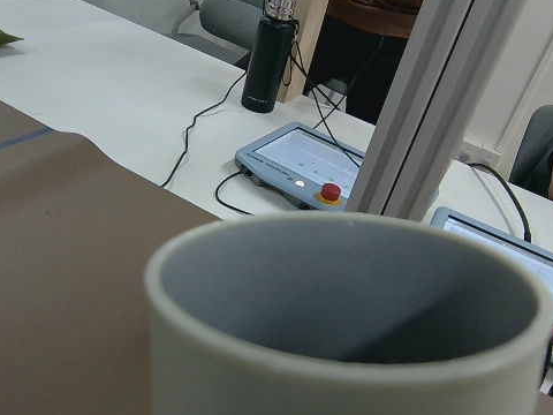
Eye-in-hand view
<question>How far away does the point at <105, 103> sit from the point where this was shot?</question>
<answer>roughly 95 centimeters</answer>
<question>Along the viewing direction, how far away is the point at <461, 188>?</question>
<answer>roughly 101 centimeters</answer>
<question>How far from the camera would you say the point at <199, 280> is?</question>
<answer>roughly 14 centimeters</answer>
